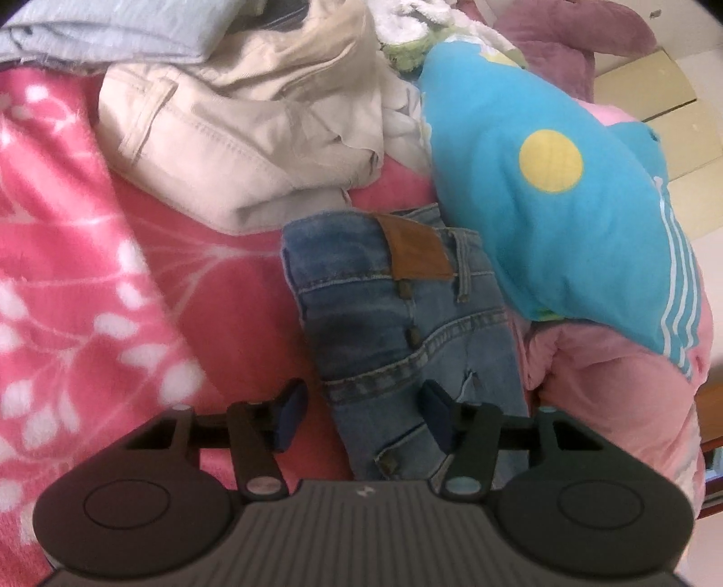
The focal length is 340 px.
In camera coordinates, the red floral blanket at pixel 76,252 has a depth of 3.7 in.
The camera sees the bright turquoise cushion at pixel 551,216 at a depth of 9.4 in.
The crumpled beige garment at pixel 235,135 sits 5.2 in from the camera.
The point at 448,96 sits 11.1 in from the camera.
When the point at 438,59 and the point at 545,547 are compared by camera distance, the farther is the point at 438,59.
